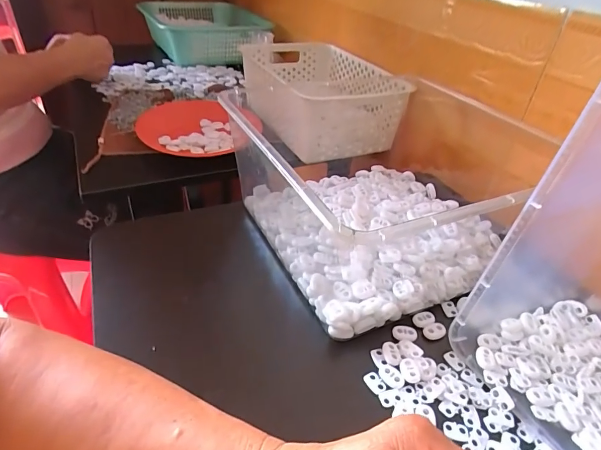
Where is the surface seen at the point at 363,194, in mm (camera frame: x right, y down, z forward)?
(78, -38, 490)

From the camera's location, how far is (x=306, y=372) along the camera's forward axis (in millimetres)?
373

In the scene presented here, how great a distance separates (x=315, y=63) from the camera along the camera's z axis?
86.8cm

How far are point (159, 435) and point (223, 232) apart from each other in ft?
0.919

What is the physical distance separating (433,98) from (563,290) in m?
0.350

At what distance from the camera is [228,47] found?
93.2 cm

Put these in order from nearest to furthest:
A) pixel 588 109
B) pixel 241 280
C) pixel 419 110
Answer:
pixel 588 109
pixel 241 280
pixel 419 110

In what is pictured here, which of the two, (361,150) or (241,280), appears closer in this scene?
(241,280)

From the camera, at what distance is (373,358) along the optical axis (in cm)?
34.6

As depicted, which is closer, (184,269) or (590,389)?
(590,389)

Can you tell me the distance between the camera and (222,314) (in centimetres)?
40.7

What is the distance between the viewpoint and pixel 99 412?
227mm

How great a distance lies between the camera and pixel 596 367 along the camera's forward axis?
33.9 cm

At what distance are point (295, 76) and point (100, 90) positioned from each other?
1.281 ft

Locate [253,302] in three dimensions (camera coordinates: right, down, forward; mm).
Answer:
(-49, 81, 411)

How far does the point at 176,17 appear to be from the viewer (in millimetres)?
1053

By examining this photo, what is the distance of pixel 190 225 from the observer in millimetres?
486

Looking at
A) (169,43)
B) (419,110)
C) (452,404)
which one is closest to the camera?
(452,404)

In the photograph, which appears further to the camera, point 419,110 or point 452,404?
point 419,110

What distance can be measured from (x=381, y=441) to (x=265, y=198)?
1.191ft

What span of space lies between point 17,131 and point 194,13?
616mm

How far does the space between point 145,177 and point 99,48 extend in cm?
38.4

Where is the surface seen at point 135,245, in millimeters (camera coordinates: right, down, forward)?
(-192, 24, 457)
